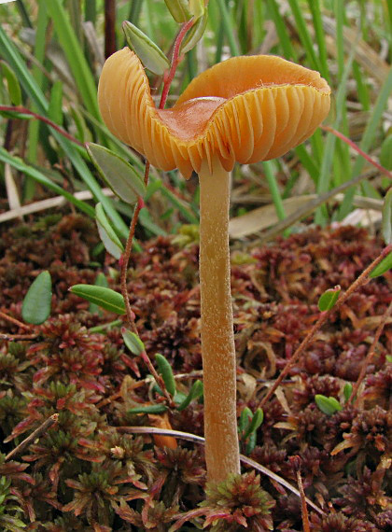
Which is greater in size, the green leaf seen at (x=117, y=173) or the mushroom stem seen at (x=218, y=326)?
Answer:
mushroom stem
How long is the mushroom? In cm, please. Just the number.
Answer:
5.9
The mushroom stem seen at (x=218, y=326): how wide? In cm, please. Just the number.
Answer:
0.5
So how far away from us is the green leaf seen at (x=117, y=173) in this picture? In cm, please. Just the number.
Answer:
12.2
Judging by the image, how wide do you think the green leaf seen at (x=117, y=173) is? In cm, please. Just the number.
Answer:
0.4
